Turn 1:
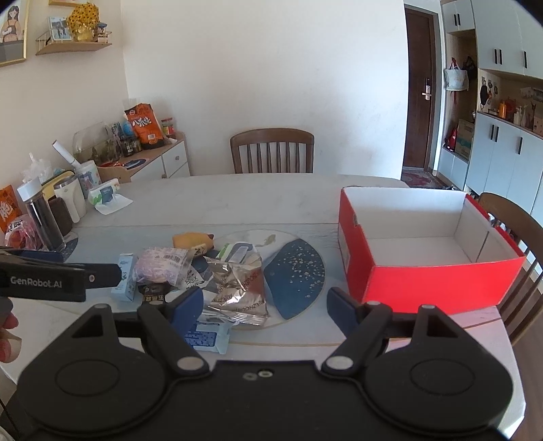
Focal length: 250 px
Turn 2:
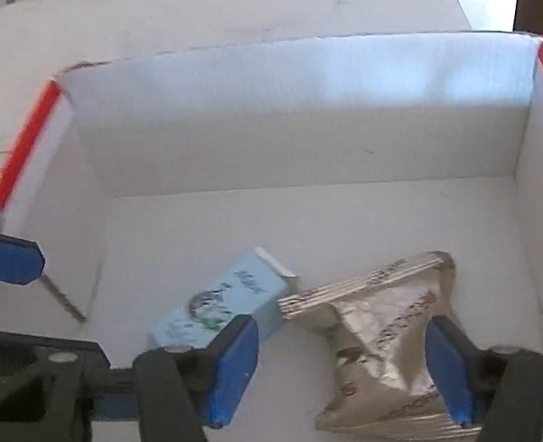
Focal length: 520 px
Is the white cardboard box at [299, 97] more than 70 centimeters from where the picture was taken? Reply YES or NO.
NO
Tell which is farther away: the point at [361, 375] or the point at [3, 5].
point at [3, 5]
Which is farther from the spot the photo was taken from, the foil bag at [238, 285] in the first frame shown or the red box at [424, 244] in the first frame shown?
red box
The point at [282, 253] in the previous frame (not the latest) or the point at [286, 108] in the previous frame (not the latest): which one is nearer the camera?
point at [282, 253] in the previous frame (not the latest)
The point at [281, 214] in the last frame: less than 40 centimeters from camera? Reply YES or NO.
YES
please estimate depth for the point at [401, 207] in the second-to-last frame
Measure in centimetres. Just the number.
42.8
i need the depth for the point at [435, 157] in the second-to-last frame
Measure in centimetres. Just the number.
255.9
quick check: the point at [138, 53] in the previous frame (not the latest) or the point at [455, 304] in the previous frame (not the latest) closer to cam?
point at [455, 304] in the previous frame (not the latest)
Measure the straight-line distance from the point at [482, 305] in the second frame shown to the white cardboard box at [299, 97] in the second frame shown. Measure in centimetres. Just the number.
15.2
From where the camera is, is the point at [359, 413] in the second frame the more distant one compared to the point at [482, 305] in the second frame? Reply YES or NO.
NO
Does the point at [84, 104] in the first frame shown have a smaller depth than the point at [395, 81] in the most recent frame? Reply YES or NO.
NO
